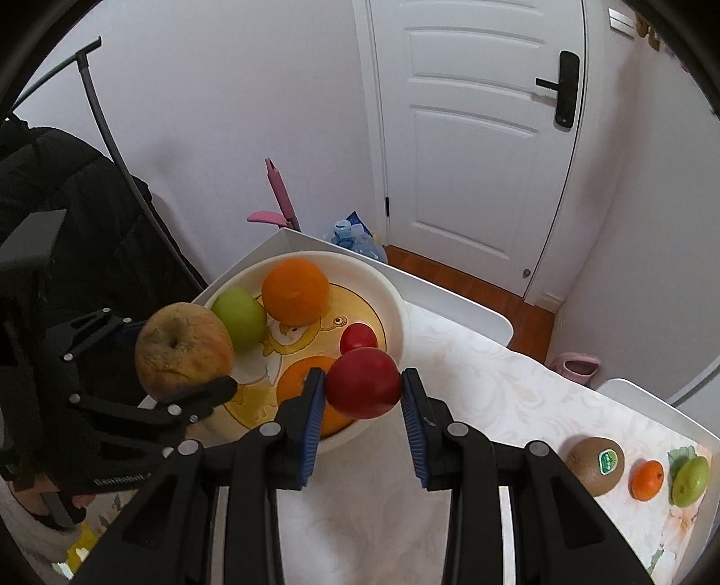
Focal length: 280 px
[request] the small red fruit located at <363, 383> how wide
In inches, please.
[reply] 1.2 inches
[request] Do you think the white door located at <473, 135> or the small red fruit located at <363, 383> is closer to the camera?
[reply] The small red fruit
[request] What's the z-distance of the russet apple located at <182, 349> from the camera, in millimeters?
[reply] 136 millimeters
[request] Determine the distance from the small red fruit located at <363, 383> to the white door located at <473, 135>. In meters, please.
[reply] 1.027 meters
